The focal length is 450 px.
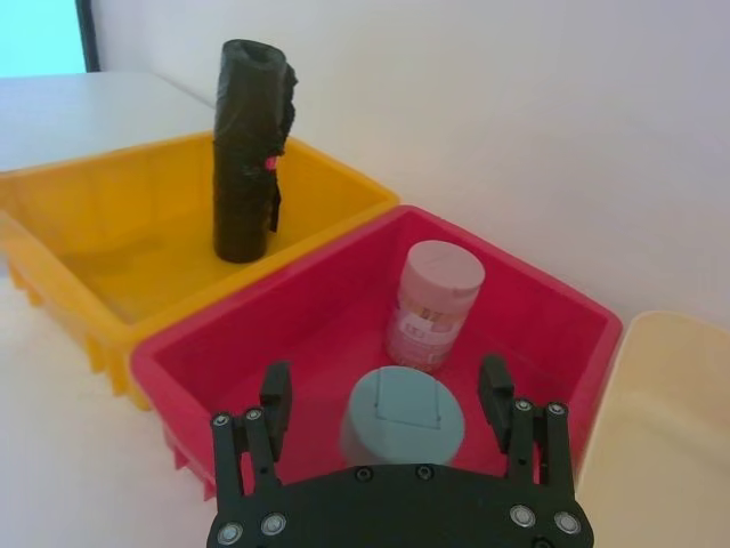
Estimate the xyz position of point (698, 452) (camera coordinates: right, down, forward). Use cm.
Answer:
(23.1, 12.5, 31.0)

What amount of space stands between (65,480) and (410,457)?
0.176m

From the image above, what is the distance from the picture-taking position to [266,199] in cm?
34.5

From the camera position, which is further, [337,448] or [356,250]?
[356,250]

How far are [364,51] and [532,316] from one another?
30.6 centimetres

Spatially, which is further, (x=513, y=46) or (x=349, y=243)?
(x=513, y=46)

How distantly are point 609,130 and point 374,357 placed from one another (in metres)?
0.248

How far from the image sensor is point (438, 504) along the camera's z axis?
10.0 centimetres

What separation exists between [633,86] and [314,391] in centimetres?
30.9

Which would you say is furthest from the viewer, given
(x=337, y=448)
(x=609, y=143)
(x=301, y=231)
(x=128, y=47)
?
(x=128, y=47)

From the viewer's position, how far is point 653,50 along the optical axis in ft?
0.992

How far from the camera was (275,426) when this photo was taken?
0.147m

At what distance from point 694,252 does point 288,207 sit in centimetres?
34.5

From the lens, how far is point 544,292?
12.26 inches

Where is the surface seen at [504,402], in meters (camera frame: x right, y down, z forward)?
(0.048, 0.045, 0.156)

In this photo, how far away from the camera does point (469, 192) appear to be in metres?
0.436

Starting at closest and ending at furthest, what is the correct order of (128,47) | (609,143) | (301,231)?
(609,143)
(301,231)
(128,47)

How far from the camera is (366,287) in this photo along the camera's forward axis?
0.359 metres

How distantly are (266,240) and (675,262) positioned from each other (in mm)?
330

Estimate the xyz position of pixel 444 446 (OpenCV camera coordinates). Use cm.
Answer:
(3.1, 6.9, 17.8)

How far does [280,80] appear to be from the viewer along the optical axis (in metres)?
0.287

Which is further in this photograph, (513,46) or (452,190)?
(452,190)

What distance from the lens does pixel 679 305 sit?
0.362 meters
